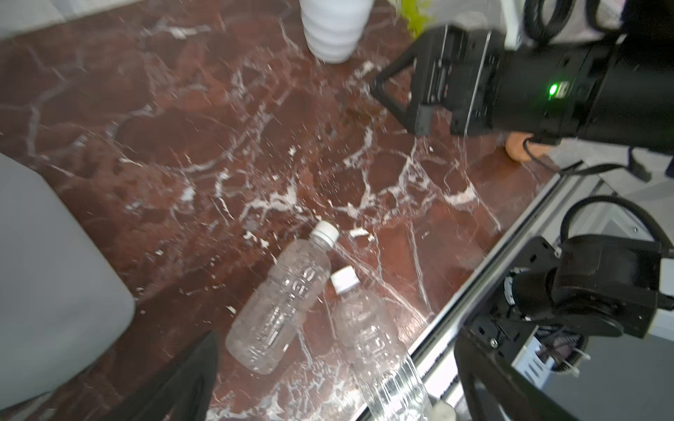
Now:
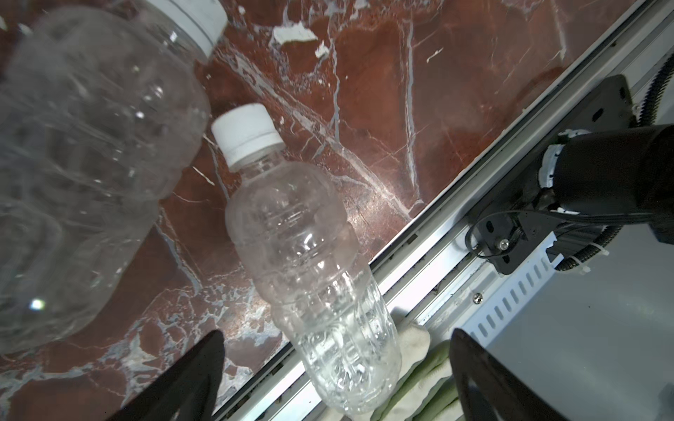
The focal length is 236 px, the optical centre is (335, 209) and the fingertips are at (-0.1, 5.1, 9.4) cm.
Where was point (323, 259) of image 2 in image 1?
[382, 337]
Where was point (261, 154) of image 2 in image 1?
[351, 288]
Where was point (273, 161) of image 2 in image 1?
[355, 290]
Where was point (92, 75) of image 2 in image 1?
[305, 264]
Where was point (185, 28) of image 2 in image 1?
[326, 241]
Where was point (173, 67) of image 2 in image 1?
[322, 256]
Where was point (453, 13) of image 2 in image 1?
[431, 216]
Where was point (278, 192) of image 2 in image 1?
[358, 304]
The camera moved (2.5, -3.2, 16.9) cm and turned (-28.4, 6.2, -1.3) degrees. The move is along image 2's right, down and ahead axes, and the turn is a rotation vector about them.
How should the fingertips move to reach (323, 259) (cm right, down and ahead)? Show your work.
Same point in image 1: (382, 337)
Lens distortion: small, but non-square pixels can throw off triangulation
Estimated depth ≈ 11.2 cm
Right of the camera ≈ -0.6 cm
Down from the camera ≈ 2.2 cm
From the fingertips = (right, down, depth) - fingertips = (-0.6, 2.2, 11.2) - (-0.1, 5.1, 9.4) = (-0.5, -2.9, 1.8) cm
Would closing now pinch that exact spot? no
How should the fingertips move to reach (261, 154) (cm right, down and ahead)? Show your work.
Same point in image 1: (351, 288)
Lens distortion: small
Without the rotation = (351, 288) rotated by (28.4, -6.2, 1.3) degrees = (324, 168)
Parallax in x = 324 - 261 = 63 px
Pixels from centre = 324 - 335 = -11 px
Depth = (focal length × move right - pixels from centre × move ahead) / parallax = (236 × 2.5 - (-11) × 16.9) / 63 = (590 - (-185.9)) / 63 = 775.9 / 63 = 12.3 cm
Right of the camera ≈ -3.9 cm
Down from the camera ≈ -2.7 cm
From the fingertips = (right, down, depth) - fingertips = (-3.9, -2.7, 12.3) - (-0.1, 5.1, 9.4) = (-3.8, -7.8, 2.9) cm
Would closing now pinch that exact spot? no
